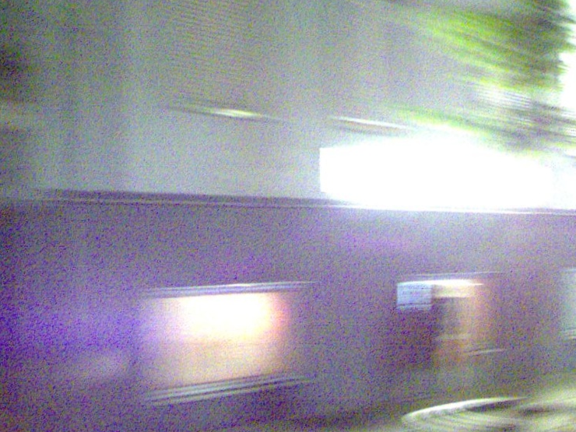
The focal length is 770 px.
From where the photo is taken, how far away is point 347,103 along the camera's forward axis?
7.43 m

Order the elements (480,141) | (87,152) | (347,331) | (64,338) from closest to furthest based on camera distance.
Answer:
(480,141) → (64,338) → (87,152) → (347,331)

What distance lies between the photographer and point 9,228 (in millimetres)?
5358

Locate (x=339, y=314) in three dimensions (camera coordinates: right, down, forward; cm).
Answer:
(47, 87, 708)

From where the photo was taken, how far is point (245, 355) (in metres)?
6.67

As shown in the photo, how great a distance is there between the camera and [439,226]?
26.2 ft

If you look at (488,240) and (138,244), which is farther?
(488,240)

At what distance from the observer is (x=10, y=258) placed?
532cm

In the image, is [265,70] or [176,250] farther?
[265,70]

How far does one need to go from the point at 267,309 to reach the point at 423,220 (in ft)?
6.69

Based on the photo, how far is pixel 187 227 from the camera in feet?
19.9

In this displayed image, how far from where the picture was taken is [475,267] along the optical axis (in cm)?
838

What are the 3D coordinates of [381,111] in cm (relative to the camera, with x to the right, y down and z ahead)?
(93, -99, 774)

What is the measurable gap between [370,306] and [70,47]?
3.52 meters

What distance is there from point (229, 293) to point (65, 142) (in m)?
1.79

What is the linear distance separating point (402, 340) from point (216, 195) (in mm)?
2451

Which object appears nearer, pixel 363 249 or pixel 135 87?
pixel 135 87

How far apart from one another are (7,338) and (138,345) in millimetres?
1045

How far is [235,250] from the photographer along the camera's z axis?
635 centimetres

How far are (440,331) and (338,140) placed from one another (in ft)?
6.54

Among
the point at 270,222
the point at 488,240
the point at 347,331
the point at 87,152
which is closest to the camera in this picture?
the point at 87,152

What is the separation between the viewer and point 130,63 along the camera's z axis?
602 centimetres

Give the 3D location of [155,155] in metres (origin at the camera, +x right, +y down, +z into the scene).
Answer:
(-1.05, -0.46, 6.11)
